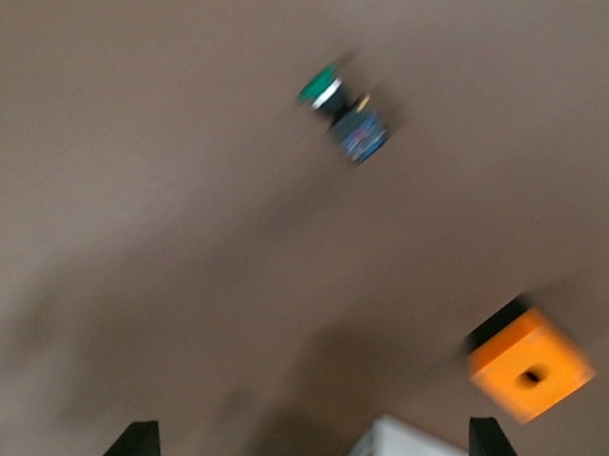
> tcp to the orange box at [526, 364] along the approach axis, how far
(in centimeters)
approx. 30.5 cm
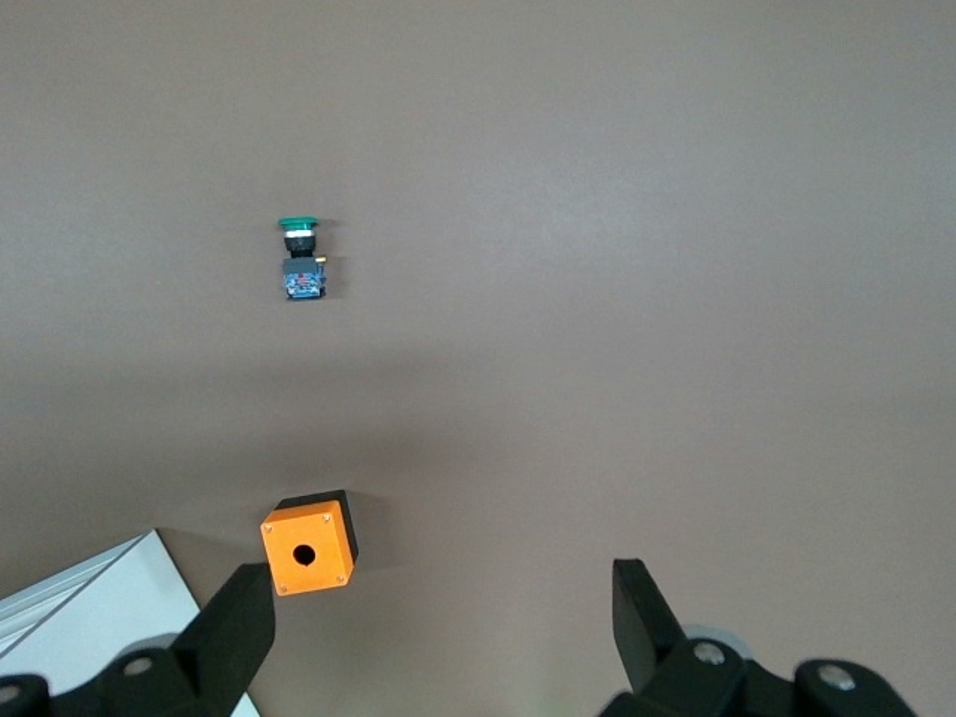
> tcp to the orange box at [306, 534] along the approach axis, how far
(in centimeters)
approx. 38.8 cm
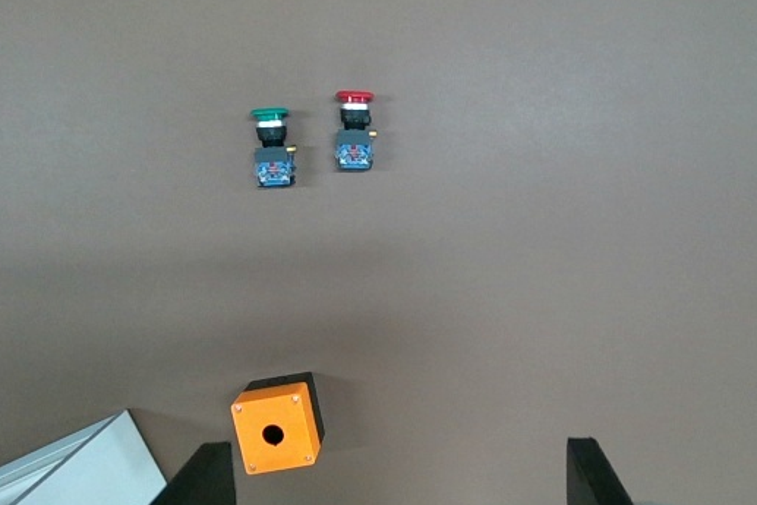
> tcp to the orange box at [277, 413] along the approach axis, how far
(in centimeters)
approx. 39.4 cm
